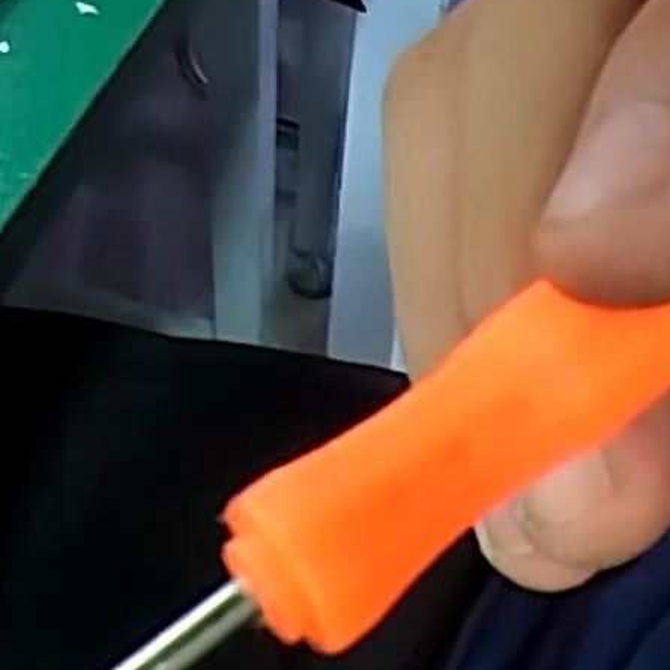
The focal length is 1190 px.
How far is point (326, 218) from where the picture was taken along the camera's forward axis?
1.19 meters

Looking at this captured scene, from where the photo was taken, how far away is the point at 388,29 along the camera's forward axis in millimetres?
544

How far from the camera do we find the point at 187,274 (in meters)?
1.05

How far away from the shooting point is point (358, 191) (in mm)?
613

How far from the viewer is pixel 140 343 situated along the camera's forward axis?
0.51m

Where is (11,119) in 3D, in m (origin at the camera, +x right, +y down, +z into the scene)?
(-0.082, -0.055, 0.296)

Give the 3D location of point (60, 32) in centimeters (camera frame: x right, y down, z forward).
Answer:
(-7.5, -8.3, 31.9)

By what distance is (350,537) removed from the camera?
7.4 centimetres

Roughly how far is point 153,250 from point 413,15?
0.50 m

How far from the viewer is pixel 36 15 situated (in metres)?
0.32

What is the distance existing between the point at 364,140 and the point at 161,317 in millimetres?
502

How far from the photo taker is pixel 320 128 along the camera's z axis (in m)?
1.05

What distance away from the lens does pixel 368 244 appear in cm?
63.0

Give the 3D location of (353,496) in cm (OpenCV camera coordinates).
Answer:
(0.1, 1.0, 7.5)
